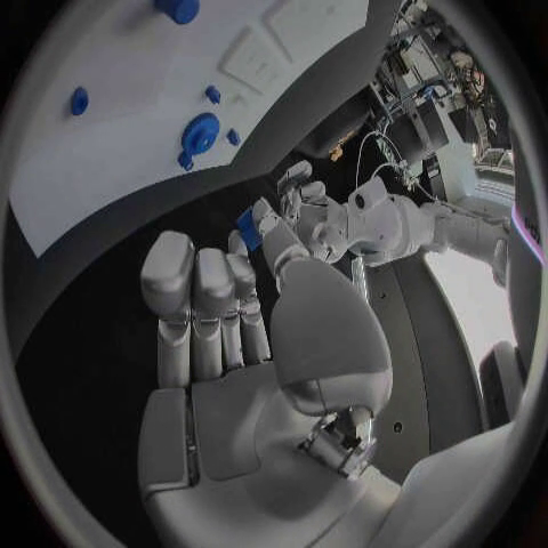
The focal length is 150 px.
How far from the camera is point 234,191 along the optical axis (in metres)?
0.890

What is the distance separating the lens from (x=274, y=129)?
13.42 inches

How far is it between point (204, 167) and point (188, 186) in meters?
0.053

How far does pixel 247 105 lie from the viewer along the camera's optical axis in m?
0.190

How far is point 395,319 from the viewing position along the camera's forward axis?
4.812 ft

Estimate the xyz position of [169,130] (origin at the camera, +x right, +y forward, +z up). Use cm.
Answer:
(-11.9, 12.9, 13.6)

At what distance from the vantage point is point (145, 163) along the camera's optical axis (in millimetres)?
138

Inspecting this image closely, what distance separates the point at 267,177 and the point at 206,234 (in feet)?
2.957

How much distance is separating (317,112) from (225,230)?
1.882 feet

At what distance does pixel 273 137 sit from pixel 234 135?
0.219 meters

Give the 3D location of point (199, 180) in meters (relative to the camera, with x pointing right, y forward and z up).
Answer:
(-0.158, 0.301, 0.167)

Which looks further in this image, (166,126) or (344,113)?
(344,113)

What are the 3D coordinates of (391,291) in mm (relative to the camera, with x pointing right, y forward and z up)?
(1705, 1759, -203)

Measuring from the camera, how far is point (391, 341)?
132.3 centimetres

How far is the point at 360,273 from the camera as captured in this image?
2462mm

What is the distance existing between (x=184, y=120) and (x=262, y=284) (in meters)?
0.705

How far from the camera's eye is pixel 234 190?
2.934 feet

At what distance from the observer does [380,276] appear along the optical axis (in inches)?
81.34

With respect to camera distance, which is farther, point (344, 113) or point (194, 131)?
point (344, 113)

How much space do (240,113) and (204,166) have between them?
108mm
